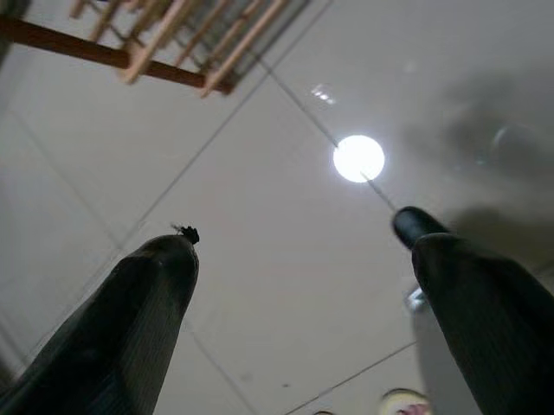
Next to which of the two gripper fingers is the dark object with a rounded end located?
Next to the right finger
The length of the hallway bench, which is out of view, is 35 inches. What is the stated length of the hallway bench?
35 inches
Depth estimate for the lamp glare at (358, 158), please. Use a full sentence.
The lamp glare at (358, 158) lies at roughly 66.5 cm from the camera.
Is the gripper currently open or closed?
The gripper is open.
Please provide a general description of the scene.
The view looks down at a pale, glossy tiled floor with a bright round reflection on it. Two dark gripper fingers extend from the lower corners, and a dark, rounded object is visible beside the right one. A wooden slatted item is at the upper left, and pale, rounded items are partly visible at the bottom edge.
